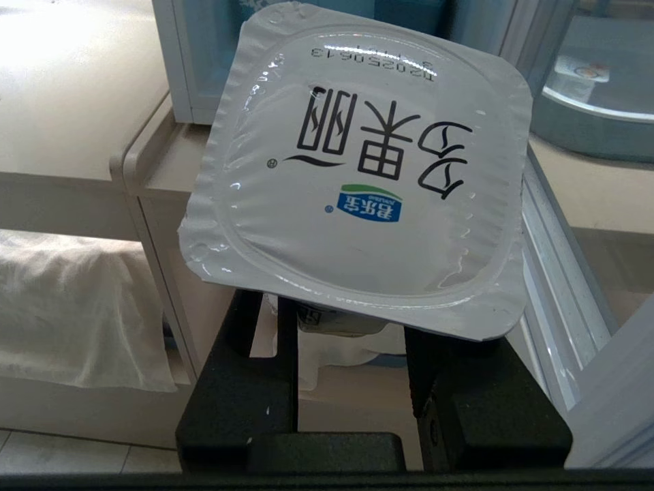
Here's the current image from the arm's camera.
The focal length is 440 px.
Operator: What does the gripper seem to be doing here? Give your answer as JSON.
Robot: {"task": "holding or moving a small lidded food container"}
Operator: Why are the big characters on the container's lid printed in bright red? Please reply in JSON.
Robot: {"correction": "The big characters on the lid are not bright red; they are printed in black or dark grey."}
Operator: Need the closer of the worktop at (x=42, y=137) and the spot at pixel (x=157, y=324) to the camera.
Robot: Pretty sure it's the worktop at (x=42, y=137).
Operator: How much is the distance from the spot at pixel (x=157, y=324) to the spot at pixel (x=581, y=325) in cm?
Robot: My estimate is 73.5cm.
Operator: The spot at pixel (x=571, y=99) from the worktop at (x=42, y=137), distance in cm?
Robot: roughly 66.5cm
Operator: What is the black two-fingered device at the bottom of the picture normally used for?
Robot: It is used to grasp and hold objects so they can be picked up and moved.
